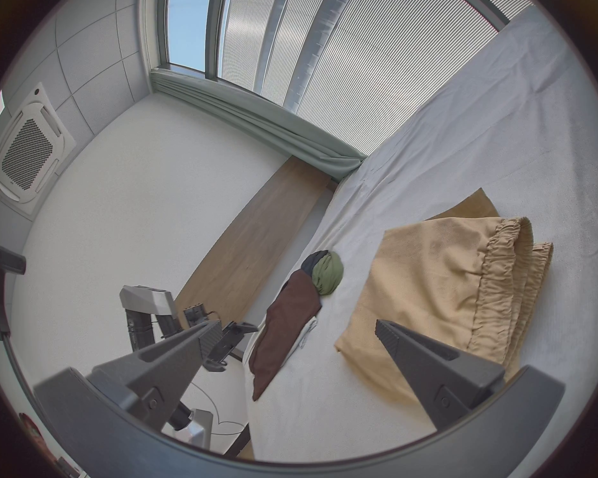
> i need the depth for the spot at pixel <241, 216>
1.046 meters
> What distance separates the spot at pixel <302, 117> from the camera?
1.057 meters
> Tell me the distance from the viewpoint to the spot at pixel <353, 206>.
0.673 meters
> what depth is the spot at pixel <443, 168> at
0.264 meters
> Can you see whether the spot at pixel <312, 222> or the spot at pixel <336, 297> is farther from the camera?
the spot at pixel <312, 222>
> What distance is the spot at pixel <429, 162> from the camera at?
0.322 meters
